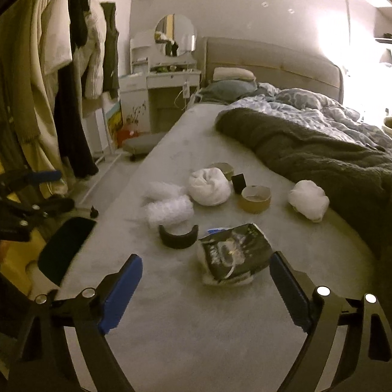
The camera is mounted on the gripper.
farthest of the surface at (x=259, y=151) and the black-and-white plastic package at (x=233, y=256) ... surface at (x=259, y=151)
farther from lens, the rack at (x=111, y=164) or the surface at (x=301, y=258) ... rack at (x=111, y=164)
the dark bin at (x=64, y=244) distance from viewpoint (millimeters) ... 422
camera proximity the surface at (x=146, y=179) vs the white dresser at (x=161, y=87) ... surface at (x=146, y=179)
